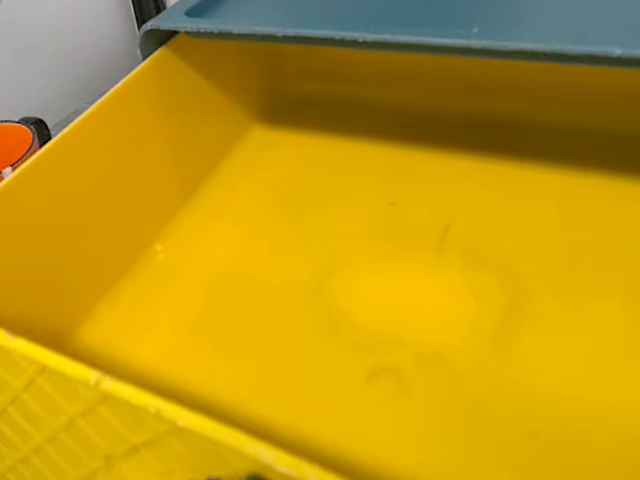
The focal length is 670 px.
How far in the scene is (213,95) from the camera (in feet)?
0.775

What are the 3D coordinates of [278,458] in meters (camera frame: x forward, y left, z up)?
(0.094, 0.006, -0.027)

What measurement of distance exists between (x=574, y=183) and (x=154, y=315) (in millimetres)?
136

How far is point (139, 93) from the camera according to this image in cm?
20.5

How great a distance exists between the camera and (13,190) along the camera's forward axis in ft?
0.561

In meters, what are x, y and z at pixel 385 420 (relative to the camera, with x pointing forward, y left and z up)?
(0.173, -0.014, -0.039)

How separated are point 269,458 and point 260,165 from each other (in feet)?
0.527

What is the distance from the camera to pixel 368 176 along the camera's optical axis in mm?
235

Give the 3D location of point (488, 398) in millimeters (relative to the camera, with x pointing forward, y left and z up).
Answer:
(176, -39, -34)

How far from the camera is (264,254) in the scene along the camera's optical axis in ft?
0.709

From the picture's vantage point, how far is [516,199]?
22.1cm

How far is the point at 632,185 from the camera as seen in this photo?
0.219m

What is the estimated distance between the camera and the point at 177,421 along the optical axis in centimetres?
10.0

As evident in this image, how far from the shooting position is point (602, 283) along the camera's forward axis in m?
0.195

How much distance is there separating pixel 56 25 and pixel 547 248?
65.0 cm

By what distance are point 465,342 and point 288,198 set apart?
0.248 feet

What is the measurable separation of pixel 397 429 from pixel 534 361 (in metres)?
0.039
